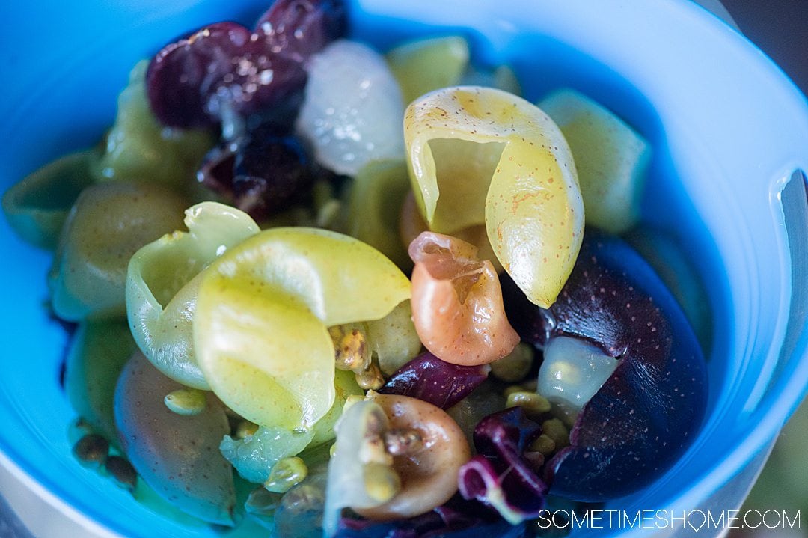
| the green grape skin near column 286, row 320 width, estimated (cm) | 2.0 |
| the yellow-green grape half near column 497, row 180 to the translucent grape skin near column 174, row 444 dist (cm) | 4.4 |
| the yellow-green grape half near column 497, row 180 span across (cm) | 1.6 |
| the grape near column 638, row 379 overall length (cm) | 2.6 |
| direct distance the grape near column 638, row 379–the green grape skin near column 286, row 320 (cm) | 3.6 |
